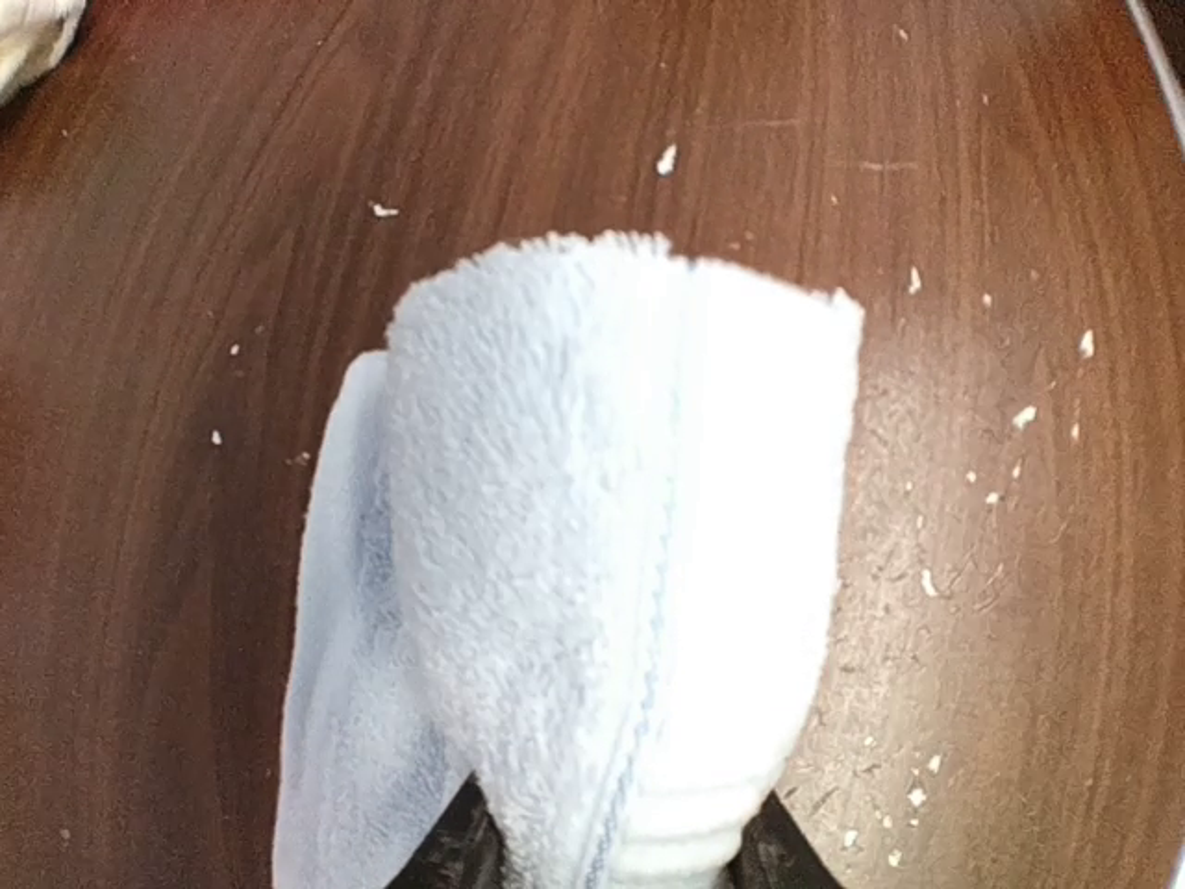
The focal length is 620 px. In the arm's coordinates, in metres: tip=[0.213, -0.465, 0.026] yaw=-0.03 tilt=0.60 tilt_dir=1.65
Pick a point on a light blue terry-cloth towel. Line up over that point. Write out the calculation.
Light blue terry-cloth towel: pixel (574, 532)
Where the gripper would land: (615, 786)
Gap right in the image ≈ -0.002 m
Gap up in the image ≈ 0.041 m
Image right, in the arm's axes = (cos(yaw), sin(yaw)) = (cos(-0.03), sin(-0.03)) = (1.000, -0.030)
Image up, in the arm's axes = (-sin(yaw), cos(yaw)) = (0.030, 1.000)
Move = gap right × image right + gap up × image up = -0.002 × (1.000, -0.030) + 0.041 × (0.030, 1.000) = (-0.001, 0.041) m
New position = tip + move = (0.213, -0.465) + (-0.001, 0.041) = (0.212, -0.424) m
Length of the move = √((-0.001)² + 0.041²) = 0.041 m
Lined up before moving (within 0.02 m)? 0.041 ≥ 0.02, so no
